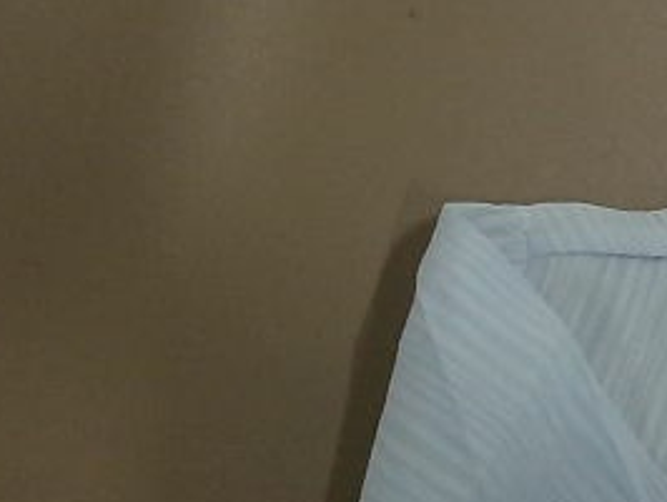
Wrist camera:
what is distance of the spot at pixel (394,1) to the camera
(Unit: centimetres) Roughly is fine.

Maybe 34 cm.

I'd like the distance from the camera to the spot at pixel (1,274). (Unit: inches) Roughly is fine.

Roughly 12 in from the viewpoint.

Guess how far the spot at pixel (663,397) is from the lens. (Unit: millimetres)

322 mm or so.

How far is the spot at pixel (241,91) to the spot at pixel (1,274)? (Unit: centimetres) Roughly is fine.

Roughly 8 cm in a straight line.

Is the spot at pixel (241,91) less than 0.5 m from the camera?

yes

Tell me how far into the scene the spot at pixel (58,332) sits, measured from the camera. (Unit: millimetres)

Roughly 291 mm.

